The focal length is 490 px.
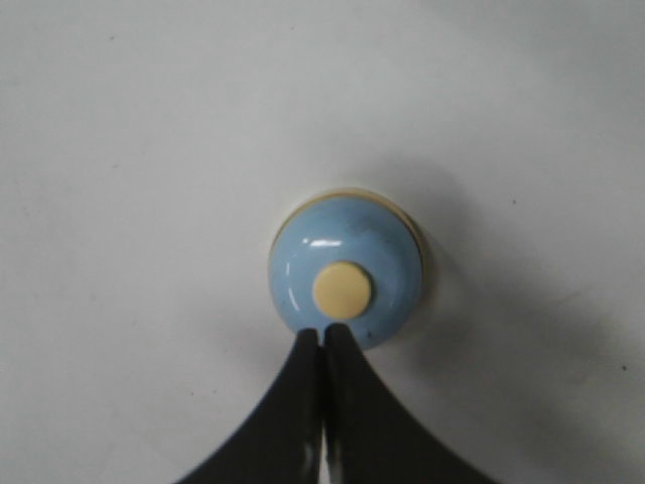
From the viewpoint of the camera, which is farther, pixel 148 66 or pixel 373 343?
pixel 148 66

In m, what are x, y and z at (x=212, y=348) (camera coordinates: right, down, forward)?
(-0.047, 0.052, 0.220)

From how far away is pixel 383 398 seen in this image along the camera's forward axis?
0.08 meters

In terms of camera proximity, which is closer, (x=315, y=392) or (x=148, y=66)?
(x=315, y=392)

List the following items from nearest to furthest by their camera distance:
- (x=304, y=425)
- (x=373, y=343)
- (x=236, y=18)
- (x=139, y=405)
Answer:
(x=304, y=425) < (x=373, y=343) < (x=236, y=18) < (x=139, y=405)

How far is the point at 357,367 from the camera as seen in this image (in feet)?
0.30

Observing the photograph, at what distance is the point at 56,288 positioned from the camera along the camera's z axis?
0.728 feet

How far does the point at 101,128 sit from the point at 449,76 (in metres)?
0.15

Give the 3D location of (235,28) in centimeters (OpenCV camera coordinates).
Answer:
(-3.4, -8.3, 20.5)

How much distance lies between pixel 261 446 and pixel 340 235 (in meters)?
0.11

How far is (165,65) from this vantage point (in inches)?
8.22

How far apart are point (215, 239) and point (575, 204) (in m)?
0.15

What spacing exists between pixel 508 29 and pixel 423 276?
0.10 meters

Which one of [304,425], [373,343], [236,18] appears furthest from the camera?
[236,18]

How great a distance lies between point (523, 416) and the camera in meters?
0.21

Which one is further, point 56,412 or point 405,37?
point 56,412

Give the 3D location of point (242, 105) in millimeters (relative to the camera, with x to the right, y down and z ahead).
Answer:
(-32, -52, 207)

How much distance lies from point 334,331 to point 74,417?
0.18 metres

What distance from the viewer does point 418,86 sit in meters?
0.20

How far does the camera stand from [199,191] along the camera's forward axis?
0.695ft

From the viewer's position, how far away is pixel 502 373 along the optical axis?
210 mm

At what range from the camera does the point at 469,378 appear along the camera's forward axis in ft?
0.69

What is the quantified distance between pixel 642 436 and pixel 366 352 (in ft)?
0.39
